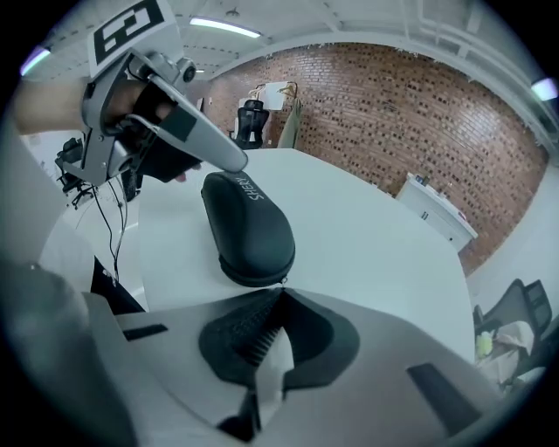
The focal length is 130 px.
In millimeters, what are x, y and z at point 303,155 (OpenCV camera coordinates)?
(92, -297, 530)

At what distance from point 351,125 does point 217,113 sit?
466.9cm

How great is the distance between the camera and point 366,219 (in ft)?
0.808

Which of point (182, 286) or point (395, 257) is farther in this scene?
point (395, 257)

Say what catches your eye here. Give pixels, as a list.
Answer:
- black glasses case (248,228)
- brick wall (420,95)

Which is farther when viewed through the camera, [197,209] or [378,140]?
[378,140]

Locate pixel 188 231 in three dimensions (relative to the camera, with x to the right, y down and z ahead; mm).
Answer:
(-127, 10, 157)

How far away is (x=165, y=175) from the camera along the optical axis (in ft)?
0.342

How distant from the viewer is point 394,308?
11.5 cm

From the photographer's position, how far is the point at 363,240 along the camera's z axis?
0.650 ft

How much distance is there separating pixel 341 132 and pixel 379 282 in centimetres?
221.5

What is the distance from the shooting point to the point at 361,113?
1.323 metres

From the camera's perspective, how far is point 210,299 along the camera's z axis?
103 mm

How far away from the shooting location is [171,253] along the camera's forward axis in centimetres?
13.0

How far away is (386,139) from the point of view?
126.3cm

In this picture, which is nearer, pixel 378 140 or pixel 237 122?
pixel 378 140

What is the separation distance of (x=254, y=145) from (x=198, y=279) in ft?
7.636

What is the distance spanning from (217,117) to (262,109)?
3.658 m
